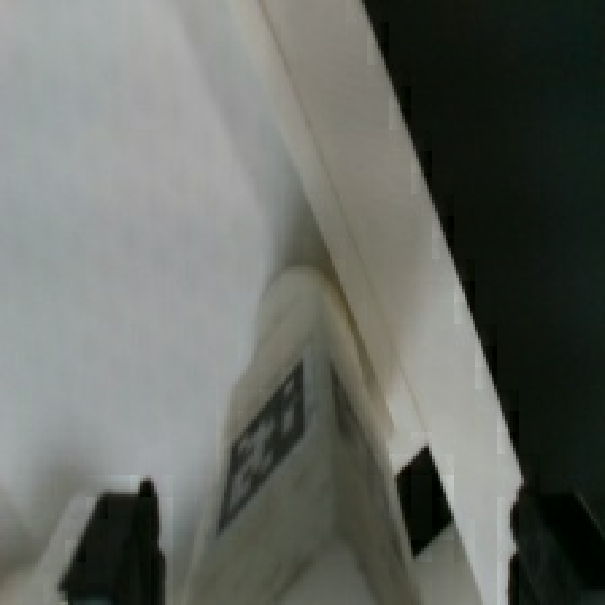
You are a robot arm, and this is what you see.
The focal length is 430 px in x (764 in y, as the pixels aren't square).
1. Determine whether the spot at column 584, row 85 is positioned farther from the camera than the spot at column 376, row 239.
yes
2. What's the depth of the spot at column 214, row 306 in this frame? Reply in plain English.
The spot at column 214, row 306 lies at roughly 140 millimeters from the camera.
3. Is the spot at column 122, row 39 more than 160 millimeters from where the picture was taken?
no
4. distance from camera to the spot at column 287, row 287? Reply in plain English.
The camera sees the spot at column 287, row 287 at a depth of 130 millimeters.
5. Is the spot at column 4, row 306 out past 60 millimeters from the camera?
yes
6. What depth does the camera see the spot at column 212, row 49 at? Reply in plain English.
In camera coordinates, the spot at column 212, row 49 has a depth of 128 millimeters.
